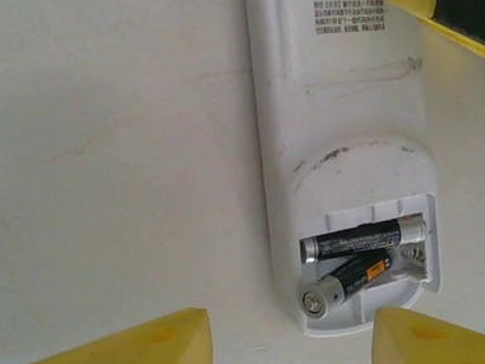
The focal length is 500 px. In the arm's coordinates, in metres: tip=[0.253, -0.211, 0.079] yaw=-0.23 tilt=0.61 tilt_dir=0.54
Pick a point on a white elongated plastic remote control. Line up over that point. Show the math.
White elongated plastic remote control: at (335, 70)
Spot straight below the gripper: (197, 256)
Offset right in the image ≈ 0.036 m
Offset up in the image ≈ 0.055 m
Image right, in the arm's axes = (cos(yaw), sin(yaw)) = (cos(-0.23), sin(-0.23)) = (0.974, -0.228)
Image up, in the arm's axes = (-sin(yaw), cos(yaw)) = (0.228, 0.974)
Move = offset right × image right + offset up × image up = 0.036 × (0.974, -0.228) + 0.055 × (0.228, 0.974) = (0.048, 0.045) m
Target = tip + move = (0.253, -0.211) + (0.048, 0.045) = (0.301, -0.166) m
Distance to move = √(0.048² + 0.045²) = 0.066 m
Lined up already (within 0.02 m)? 0.066 ≥ 0.02, so no
